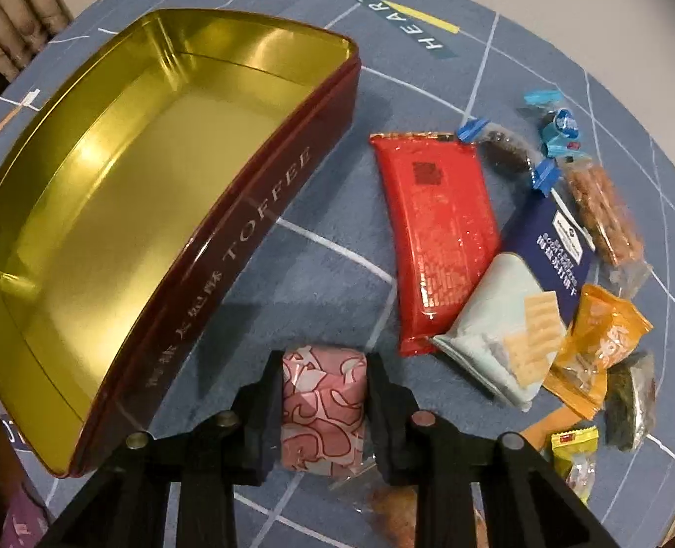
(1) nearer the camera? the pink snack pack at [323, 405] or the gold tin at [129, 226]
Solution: the pink snack pack
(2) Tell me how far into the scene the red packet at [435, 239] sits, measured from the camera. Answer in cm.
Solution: 12.8 cm
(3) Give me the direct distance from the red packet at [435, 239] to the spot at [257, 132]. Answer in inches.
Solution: 4.3 in
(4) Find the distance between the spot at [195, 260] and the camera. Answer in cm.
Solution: 9.1 cm
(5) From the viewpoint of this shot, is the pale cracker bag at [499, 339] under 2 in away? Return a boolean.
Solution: false
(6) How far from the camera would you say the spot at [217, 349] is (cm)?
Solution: 12.4 cm
